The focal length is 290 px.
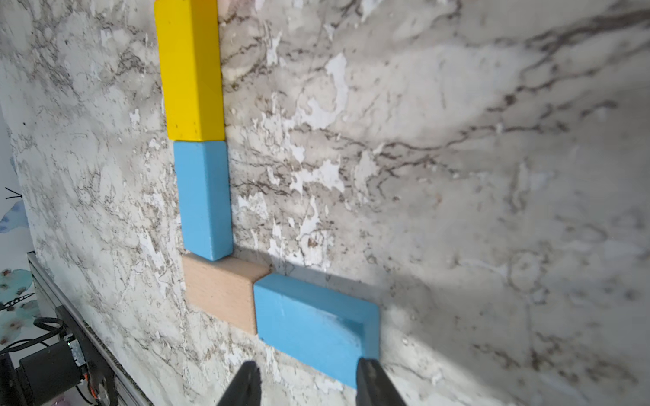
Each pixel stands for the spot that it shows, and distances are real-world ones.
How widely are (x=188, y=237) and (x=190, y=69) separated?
81 millimetres

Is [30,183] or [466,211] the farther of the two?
[30,183]

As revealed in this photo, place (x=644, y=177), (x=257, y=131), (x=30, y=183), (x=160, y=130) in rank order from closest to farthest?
(x=644, y=177) < (x=257, y=131) < (x=160, y=130) < (x=30, y=183)

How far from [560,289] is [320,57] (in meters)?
0.101

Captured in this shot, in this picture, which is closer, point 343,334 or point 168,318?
point 343,334

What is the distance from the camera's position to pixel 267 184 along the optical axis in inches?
5.35

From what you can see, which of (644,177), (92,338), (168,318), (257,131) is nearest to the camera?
(644,177)

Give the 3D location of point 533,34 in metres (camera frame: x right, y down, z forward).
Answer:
(0.051, -0.039, 0.078)

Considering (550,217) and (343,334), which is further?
(343,334)

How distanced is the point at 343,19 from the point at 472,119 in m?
0.054

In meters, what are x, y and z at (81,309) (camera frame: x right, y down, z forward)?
(-0.354, 0.144, 0.387)

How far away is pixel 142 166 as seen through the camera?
20.4 centimetres

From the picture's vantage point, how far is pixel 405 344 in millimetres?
112

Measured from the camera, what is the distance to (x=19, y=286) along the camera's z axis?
0.543 m

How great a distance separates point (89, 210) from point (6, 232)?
441 mm

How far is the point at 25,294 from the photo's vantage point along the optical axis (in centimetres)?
55.2

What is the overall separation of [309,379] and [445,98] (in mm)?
132

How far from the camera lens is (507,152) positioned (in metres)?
0.085

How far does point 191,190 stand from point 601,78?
0.503ft

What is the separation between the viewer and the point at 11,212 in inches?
20.33

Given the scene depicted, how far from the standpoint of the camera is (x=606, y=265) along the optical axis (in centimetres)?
7.8

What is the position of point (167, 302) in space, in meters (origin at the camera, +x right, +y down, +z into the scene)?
(-0.127, 0.075, 0.222)

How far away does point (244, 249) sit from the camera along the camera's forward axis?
0.504ft
